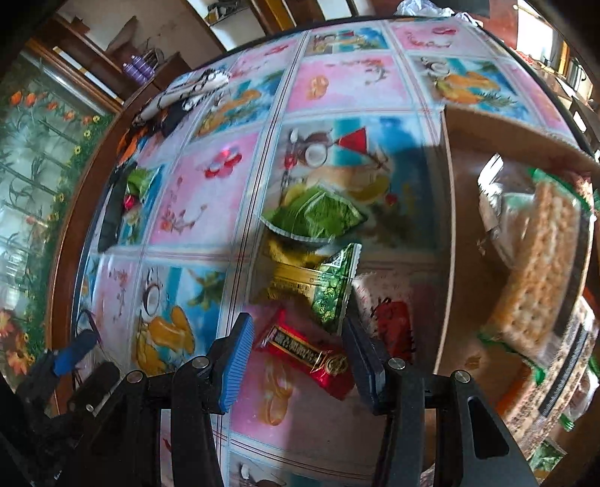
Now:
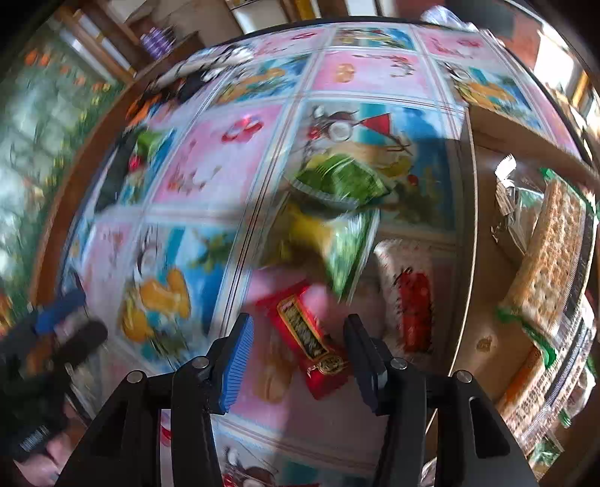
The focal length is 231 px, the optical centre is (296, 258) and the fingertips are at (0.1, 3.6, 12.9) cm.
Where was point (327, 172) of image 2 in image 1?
[300, 210]
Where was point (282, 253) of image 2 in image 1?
[269, 291]
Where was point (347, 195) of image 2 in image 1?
[322, 231]
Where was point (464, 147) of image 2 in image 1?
[443, 154]
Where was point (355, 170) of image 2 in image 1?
[328, 202]
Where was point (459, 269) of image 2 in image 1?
[441, 290]
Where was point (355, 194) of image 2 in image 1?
[330, 229]
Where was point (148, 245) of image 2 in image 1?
[151, 284]
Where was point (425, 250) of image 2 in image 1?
[405, 275]
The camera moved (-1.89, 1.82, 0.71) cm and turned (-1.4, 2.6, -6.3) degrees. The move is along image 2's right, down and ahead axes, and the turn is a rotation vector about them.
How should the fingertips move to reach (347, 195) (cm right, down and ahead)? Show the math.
Same point in image 1: (322, 231)
Lens distortion: too large to triangulate
Estimated depth ≈ 12.4 cm
Right of the camera ≈ 2.9 cm
Down from the camera ≈ -3.6 cm
From the fingertips = (right, down, depth) − fingertips = (2.9, -3.6, 12.4) − (0.1, 3.6, 12.9) = (2.8, -7.2, -0.5) cm
Between the fingers? no
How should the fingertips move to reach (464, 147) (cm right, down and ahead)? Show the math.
Same point in image 1: (443, 154)
Lens distortion: too large to triangulate
Estimated depth ≈ 12.0 cm
Right of the camera ≈ 12.2 cm
Down from the camera ≈ -8.1 cm
From the fingertips = (right, down, depth) − fingertips = (12.2, -8.1, 12.0) − (0.1, 3.6, 12.9) = (12.1, -11.7, -0.9) cm
Between the fingers? no
